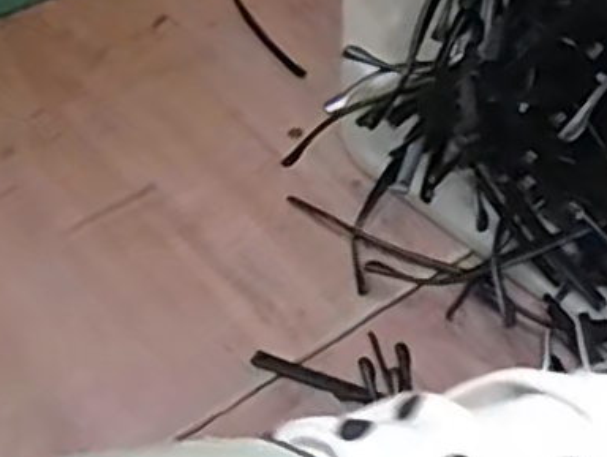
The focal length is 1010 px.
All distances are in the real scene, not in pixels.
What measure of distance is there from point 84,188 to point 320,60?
0.593ft

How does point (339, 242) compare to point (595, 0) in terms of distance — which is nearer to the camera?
point (595, 0)

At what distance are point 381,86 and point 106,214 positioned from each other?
0.19 metres

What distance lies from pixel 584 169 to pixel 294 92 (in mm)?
230

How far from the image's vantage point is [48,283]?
594 mm

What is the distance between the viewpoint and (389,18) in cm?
54.4

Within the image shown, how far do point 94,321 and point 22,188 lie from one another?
0.12 m

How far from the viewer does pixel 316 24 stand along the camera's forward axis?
0.72 metres

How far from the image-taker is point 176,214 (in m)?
0.63

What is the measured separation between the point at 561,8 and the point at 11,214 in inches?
13.76

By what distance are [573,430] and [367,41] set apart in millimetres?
356

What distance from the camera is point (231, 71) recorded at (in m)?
0.70

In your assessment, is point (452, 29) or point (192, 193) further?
point (192, 193)

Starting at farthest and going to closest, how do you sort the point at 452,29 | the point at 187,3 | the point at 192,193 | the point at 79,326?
the point at 187,3 > the point at 192,193 > the point at 79,326 > the point at 452,29

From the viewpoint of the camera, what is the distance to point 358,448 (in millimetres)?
226

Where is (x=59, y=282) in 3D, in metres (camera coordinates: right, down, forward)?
(-0.140, 0.031, 0.592)

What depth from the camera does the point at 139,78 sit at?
70.9 centimetres

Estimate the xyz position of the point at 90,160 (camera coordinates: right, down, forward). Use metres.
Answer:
(-0.134, -0.043, 0.650)

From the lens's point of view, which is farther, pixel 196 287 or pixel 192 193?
pixel 192 193

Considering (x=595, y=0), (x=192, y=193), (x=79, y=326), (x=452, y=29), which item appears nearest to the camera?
(x=595, y=0)

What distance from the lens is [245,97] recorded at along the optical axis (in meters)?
0.69

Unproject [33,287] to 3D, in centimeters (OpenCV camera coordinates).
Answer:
(-15.5, 3.4, 59.5)

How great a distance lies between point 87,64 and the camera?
2.368 ft
